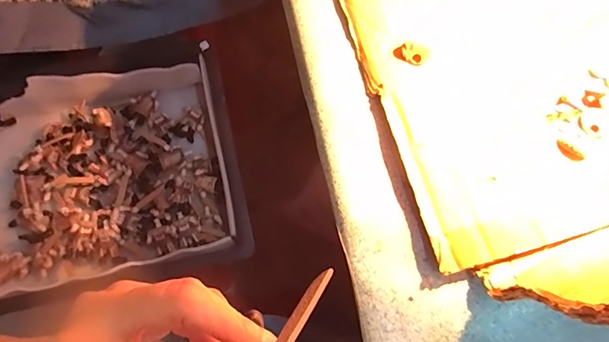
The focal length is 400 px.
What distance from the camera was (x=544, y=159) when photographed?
291mm

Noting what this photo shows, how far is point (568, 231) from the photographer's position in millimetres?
278

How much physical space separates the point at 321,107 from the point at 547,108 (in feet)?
0.56

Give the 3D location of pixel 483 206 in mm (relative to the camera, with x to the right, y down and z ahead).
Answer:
(127, 25, 281)

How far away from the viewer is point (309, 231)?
0.88 m

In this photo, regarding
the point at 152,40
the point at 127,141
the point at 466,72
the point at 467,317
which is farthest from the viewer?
the point at 152,40

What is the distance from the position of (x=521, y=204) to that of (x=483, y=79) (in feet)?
0.33

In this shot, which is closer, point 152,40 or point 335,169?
point 335,169

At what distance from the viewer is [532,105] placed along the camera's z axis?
11.90 inches

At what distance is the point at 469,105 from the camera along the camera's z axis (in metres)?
0.30

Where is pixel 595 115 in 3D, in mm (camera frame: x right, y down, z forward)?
(218, -42, 296)

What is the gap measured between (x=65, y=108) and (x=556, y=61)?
0.64 metres

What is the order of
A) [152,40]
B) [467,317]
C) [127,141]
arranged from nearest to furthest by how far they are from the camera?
1. [467,317]
2. [127,141]
3. [152,40]

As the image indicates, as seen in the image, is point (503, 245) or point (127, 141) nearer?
point (503, 245)

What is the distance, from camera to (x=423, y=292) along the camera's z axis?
0.902 feet

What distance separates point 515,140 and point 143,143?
0.50 metres

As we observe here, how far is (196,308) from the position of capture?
0.510 feet

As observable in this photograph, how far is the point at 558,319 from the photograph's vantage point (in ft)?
0.90

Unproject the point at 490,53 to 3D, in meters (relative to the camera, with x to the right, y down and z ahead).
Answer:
(0.148, -0.093, 0.313)

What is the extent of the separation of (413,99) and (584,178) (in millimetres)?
137

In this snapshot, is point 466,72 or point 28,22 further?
point 28,22

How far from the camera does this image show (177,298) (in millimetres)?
154

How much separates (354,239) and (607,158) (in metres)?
0.20
